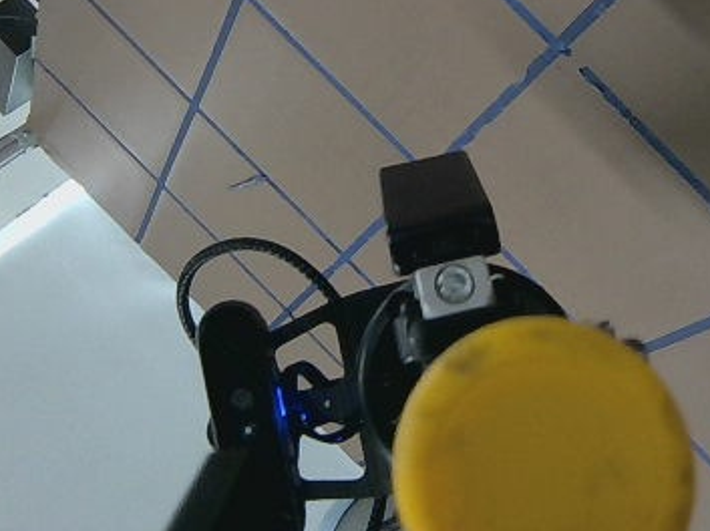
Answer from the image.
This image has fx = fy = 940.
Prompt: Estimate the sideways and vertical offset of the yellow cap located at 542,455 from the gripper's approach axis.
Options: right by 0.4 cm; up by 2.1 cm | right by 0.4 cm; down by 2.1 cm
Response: right by 0.4 cm; down by 2.1 cm

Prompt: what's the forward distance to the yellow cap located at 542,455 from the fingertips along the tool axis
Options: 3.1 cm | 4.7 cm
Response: 4.7 cm

